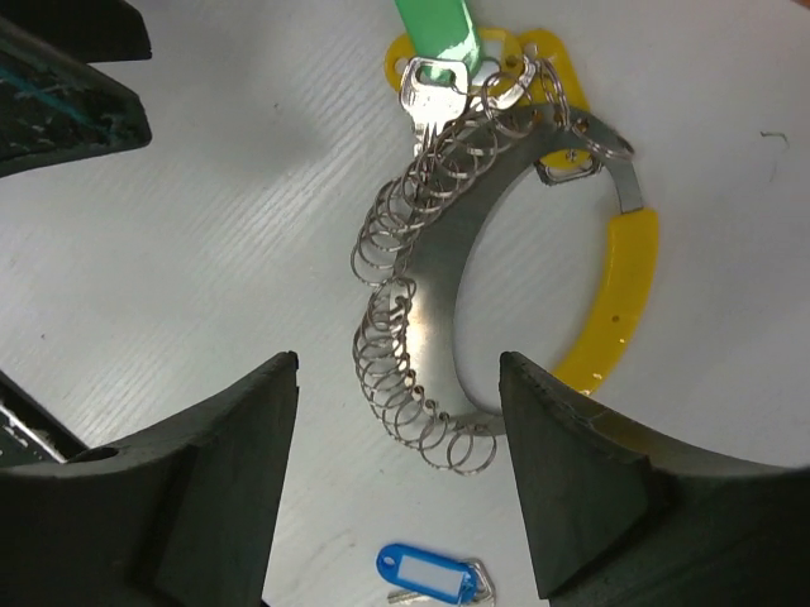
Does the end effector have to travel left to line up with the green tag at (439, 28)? No
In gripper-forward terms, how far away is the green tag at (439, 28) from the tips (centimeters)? 9.6 cm
